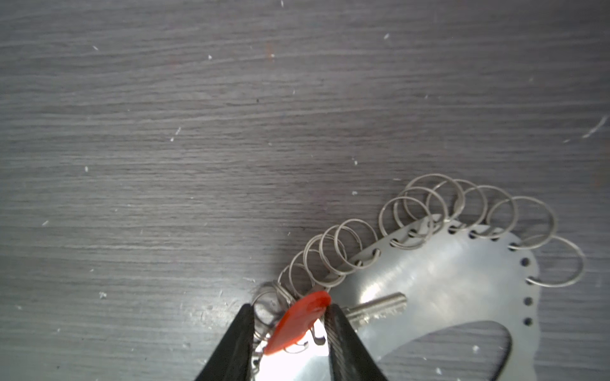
depth reading for pixel [228, 163] (cm) ... 11.5
Distance (pixel [301, 222], pixel [465, 124]) (cm) ... 9.2
pixel [343, 202] distance to camera (cm) ... 11.1
